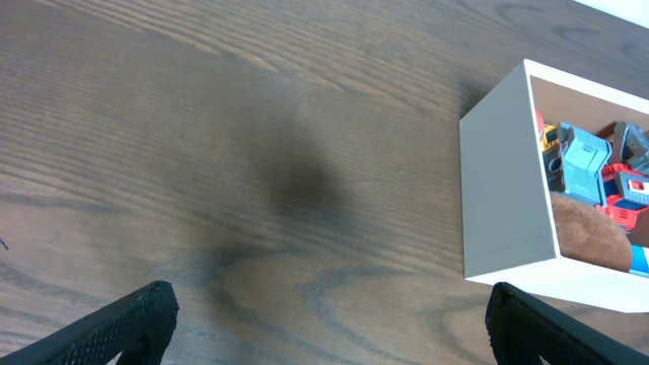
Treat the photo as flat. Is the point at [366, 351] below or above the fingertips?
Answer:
below
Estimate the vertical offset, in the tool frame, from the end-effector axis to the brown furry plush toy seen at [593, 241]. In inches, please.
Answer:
down by 3.5
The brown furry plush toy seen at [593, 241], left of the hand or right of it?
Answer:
right
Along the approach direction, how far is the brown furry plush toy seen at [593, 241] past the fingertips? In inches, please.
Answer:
5.9
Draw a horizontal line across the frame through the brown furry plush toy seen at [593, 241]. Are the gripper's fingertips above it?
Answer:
no
